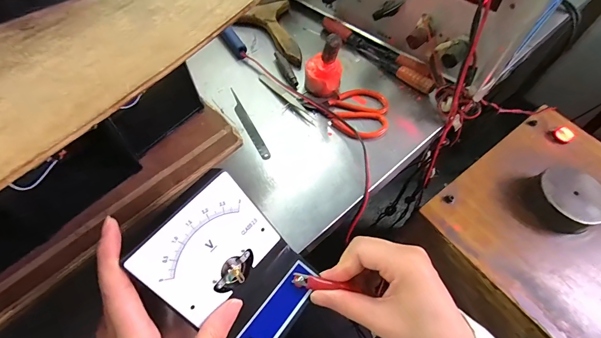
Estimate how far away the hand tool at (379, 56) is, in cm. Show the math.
Edges: (324, 17), (435, 87)
Physical span across the line of sight ≈ 19.0 cm
Span in the image = sqrt((435 - 324)^2 + (87 - 17)^2) = 131 px
Focal length ≈ 310 px
Depth = focal length * physical span / span in the image = 310 * 19.0 / 131 = 45.0 cm
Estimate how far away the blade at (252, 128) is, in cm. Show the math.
Edges: (230, 90), (270, 157)
Physical span across the line of sight ≈ 9.8 cm
Span in the image = sqrt((270 - 230)^2 + (157 - 90)^2) = 78 px
Depth = focal length * physical span / span in the image = 310 * 9.8 / 78 = 38.9 cm
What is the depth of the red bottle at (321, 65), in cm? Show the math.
Edges: (331, 33), (331, 97)
Physical span across the line of sight ≈ 7.9 cm
Span in the image = 97 - 33 = 64 px
Depth = focal length * physical span / span in the image = 310 * 7.9 / 64 = 38.3 cm
